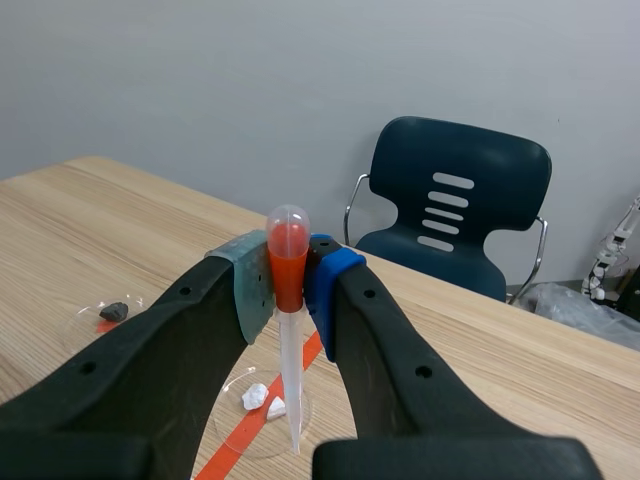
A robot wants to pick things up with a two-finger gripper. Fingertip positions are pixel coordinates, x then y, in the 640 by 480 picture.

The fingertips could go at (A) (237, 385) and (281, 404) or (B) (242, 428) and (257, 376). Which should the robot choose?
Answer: B

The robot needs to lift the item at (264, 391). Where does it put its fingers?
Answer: [[232, 426], [273, 379]]

